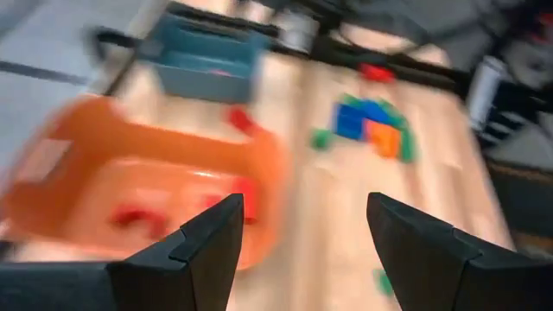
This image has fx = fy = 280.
<question>From the camera, how far is the spot at pixel <41, 113> (meters)? Round it. Leave out the unit.</question>
<answer>1.41</answer>
<question>Looking at this photo, what's the depth of the spot at pixel <35, 149> (meters)? Round it. Leave out the unit.</question>
<answer>0.30</answer>
<question>Report the depth value at the spot at pixel <425, 83>. Give it in meters. Round it. Leave out the unit.</question>
<answer>0.67</answer>
